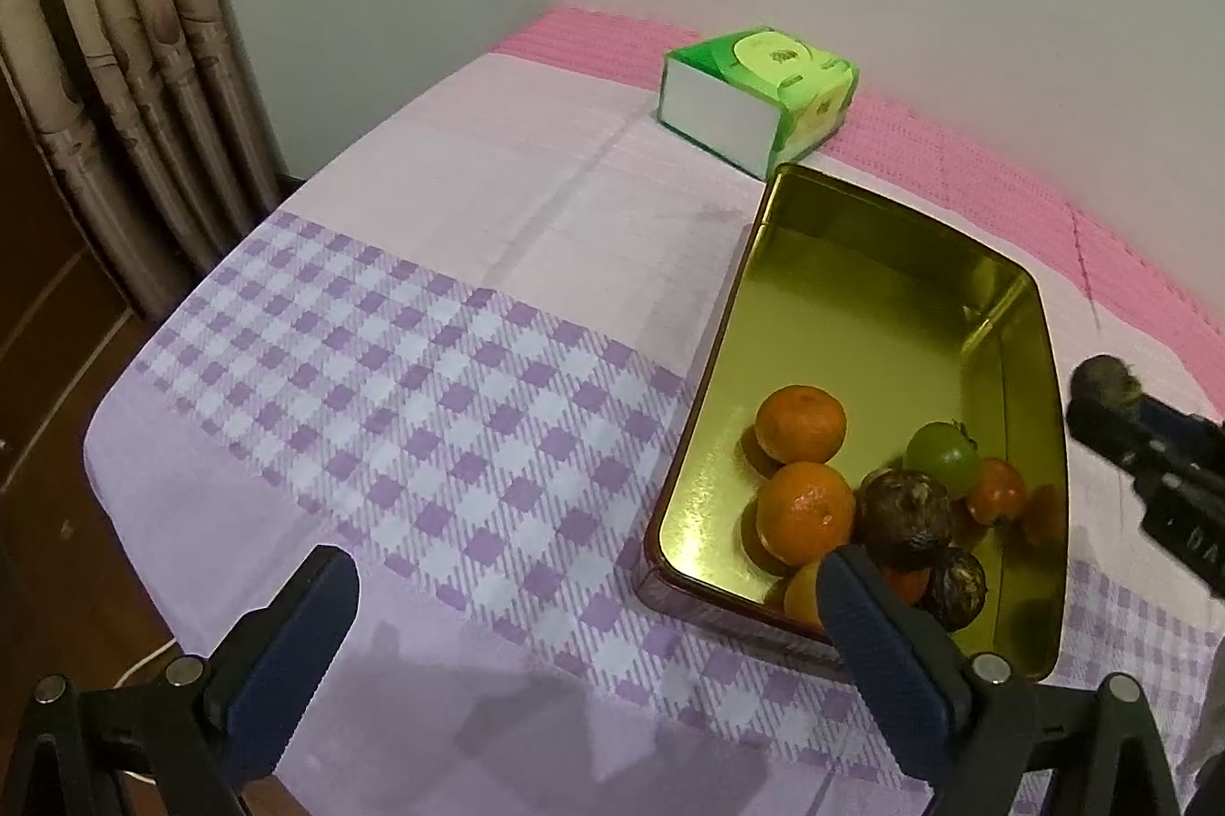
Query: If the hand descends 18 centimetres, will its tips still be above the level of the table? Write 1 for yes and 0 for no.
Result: 0
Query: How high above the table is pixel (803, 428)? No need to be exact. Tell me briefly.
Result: It's 3 centimetres up.
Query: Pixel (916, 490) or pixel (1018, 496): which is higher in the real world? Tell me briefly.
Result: It's pixel (916, 490).
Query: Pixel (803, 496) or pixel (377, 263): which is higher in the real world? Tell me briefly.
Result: Pixel (803, 496) is higher.
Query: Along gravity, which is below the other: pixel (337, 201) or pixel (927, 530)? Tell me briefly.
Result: Pixel (337, 201) is lower.
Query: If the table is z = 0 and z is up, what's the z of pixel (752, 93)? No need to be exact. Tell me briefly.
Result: Its height is 6 centimetres.
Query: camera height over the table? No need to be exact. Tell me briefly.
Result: It's 21 centimetres up.
